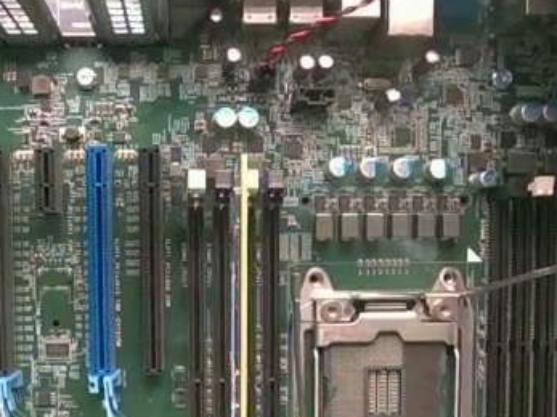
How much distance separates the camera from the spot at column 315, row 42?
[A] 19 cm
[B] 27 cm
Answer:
B
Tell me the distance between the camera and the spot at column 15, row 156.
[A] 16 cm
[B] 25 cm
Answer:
B
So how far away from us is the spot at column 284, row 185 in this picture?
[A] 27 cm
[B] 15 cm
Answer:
A
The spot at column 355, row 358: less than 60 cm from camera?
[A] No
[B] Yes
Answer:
B
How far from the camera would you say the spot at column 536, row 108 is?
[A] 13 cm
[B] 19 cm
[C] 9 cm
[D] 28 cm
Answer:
D
